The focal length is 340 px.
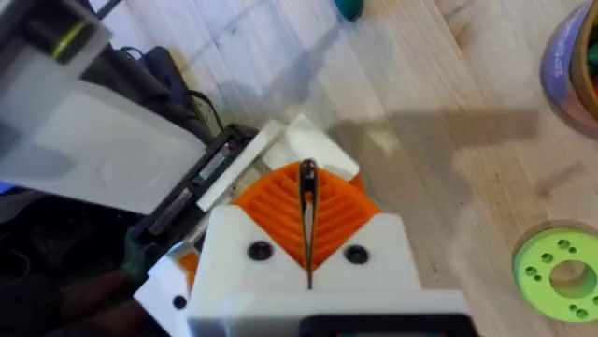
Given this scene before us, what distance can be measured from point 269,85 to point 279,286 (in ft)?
1.015

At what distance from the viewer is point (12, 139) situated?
0.141 m

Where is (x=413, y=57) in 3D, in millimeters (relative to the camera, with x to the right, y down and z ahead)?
(114, -110, 352)

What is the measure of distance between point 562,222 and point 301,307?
33.9 cm

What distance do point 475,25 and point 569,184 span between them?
7.02 inches

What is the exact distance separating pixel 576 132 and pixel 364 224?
0.942ft

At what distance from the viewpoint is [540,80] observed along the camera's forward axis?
32.4cm

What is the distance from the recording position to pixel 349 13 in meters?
0.347

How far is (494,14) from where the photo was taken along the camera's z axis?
32.9 cm

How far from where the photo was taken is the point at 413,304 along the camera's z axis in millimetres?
108

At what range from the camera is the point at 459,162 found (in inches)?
13.80

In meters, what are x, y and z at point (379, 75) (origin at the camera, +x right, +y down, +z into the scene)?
(0.082, -0.094, 0.363)

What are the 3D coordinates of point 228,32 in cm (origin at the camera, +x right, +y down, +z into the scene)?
(-8.8, -15.6, 40.4)

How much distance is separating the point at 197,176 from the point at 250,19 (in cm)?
25.3

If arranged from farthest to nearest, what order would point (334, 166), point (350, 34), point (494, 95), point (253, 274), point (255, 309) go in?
1. point (350, 34)
2. point (494, 95)
3. point (334, 166)
4. point (253, 274)
5. point (255, 309)

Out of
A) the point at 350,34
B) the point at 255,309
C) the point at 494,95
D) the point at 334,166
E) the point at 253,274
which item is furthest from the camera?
the point at 350,34

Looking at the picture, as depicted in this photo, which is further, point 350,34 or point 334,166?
point 350,34

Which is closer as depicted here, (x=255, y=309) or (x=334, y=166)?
(x=255, y=309)

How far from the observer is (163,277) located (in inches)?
9.41

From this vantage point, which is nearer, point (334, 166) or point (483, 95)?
point (334, 166)

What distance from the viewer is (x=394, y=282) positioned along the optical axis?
123mm

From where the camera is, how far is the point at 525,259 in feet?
1.071

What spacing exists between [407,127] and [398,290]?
0.882 feet
